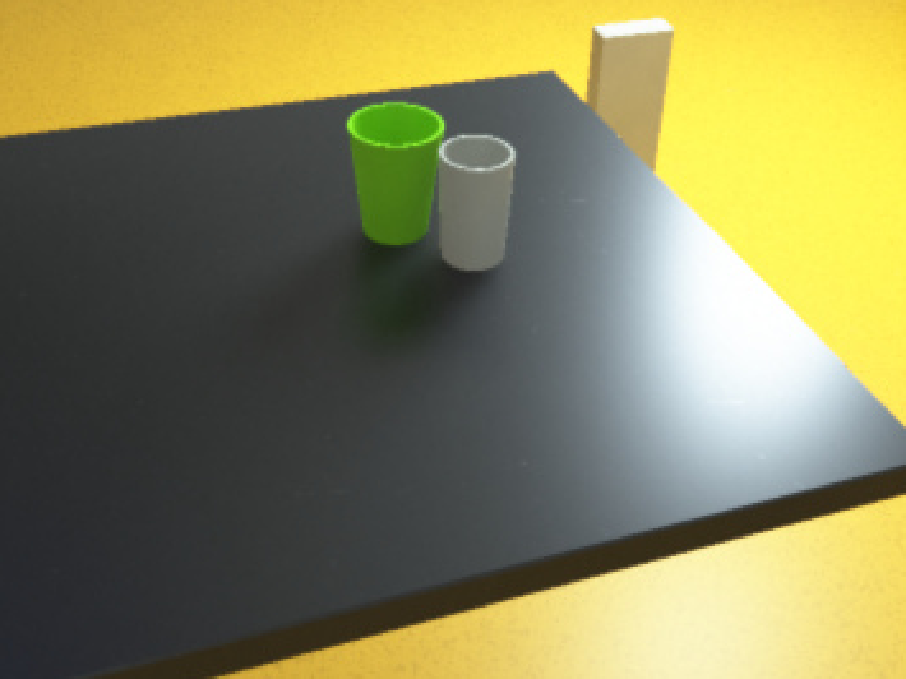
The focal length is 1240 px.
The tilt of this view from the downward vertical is 53 deg.
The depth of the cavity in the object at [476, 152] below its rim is 0.093 meters.
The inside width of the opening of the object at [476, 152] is 0.054 meters.
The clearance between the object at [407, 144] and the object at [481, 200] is 0.007 meters.
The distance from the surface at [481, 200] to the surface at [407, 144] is 0.115 meters.
